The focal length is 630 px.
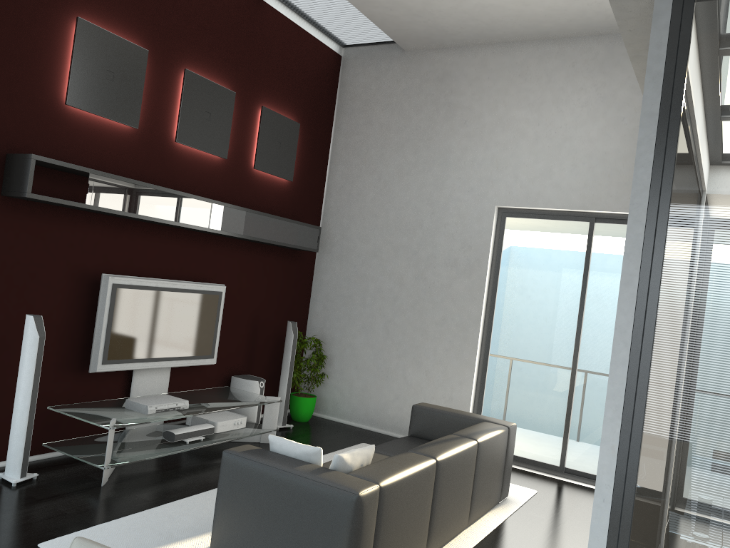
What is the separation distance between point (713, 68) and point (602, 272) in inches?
189

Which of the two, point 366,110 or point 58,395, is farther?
point 366,110

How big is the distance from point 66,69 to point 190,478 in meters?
3.29

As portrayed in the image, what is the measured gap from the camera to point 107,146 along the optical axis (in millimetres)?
5206

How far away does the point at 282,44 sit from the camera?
22.9 feet

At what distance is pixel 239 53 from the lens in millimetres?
6414

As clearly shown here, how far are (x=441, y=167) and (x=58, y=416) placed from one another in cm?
460

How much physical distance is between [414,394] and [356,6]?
4.22m

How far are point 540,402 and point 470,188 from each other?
2.41 meters

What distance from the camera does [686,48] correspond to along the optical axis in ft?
6.08

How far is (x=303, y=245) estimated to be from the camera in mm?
7189

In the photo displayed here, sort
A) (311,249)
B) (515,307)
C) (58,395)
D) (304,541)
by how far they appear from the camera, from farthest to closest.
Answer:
(311,249) → (515,307) → (58,395) → (304,541)

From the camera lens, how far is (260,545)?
3349mm

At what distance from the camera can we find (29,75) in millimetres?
4590

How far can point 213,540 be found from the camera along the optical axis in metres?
3.52

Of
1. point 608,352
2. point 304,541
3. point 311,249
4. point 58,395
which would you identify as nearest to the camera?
point 304,541

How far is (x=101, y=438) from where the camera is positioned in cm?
523

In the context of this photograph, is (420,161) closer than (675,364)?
No

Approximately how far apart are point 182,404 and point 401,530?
252cm

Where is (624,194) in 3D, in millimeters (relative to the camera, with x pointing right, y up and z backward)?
(2543, 780, -6204)

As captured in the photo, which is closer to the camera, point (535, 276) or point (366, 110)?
point (535, 276)

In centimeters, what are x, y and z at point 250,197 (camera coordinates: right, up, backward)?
(-123, 82, -679)

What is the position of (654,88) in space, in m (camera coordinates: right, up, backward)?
(0.86, 0.55, -1.89)
